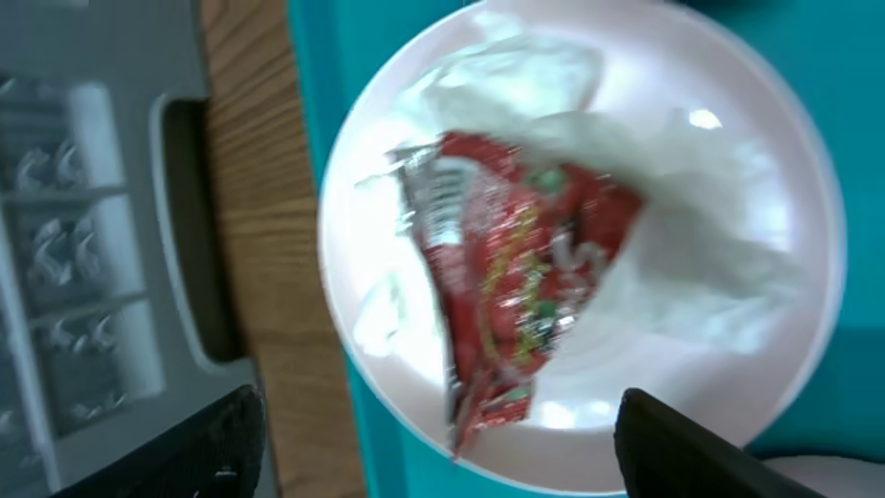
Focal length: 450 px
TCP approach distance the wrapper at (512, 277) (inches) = 1.5
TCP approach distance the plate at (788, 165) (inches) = 2.5
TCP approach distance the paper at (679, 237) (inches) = 2.9
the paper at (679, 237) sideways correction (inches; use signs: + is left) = -3.3
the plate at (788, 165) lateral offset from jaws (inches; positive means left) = -4.2
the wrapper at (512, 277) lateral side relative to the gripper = right
